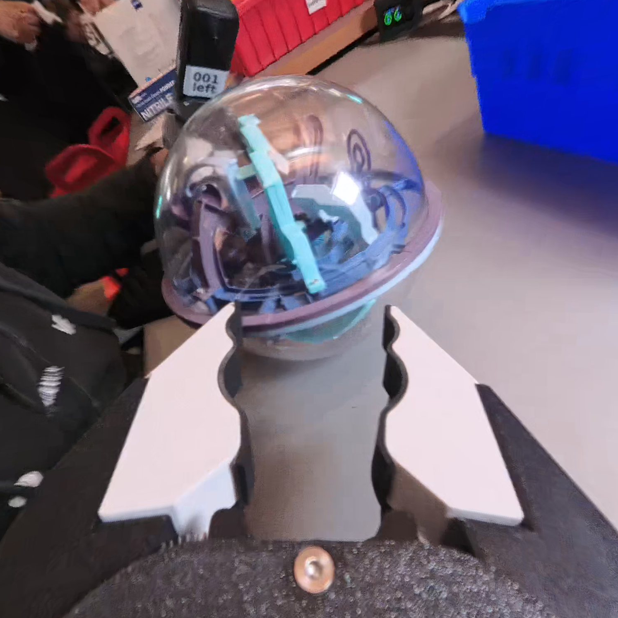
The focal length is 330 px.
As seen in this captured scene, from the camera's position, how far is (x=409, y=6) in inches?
24.14

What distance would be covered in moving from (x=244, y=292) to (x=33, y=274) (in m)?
0.375

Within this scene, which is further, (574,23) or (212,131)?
(574,23)

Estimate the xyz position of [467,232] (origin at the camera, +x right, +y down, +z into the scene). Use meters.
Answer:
(0.124, -0.057, 0.262)

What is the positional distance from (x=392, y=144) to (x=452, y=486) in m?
0.155

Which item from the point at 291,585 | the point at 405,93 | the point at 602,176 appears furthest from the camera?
the point at 405,93

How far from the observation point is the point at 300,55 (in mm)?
686

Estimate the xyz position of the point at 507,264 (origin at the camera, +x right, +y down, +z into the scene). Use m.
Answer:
(0.136, -0.028, 0.227)

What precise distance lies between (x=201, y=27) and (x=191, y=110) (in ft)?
0.203

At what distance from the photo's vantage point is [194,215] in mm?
167

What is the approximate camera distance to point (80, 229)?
1.401 feet

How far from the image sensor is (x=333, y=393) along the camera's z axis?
21.9 cm

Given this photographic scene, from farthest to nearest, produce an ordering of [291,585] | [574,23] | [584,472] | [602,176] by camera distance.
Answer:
[602,176], [574,23], [584,472], [291,585]

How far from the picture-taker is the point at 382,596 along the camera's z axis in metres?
0.043

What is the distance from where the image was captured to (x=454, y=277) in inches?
9.40

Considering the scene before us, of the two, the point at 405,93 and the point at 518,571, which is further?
the point at 405,93

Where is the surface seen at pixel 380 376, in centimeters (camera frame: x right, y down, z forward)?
(4.7, 4.5, 21.2)

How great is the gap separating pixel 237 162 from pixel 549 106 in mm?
251

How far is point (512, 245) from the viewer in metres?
0.235

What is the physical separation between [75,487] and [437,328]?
0.667 feet

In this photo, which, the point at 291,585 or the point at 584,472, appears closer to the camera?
the point at 291,585

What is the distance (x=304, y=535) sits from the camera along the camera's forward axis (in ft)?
0.555

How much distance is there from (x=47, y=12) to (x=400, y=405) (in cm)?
159.7
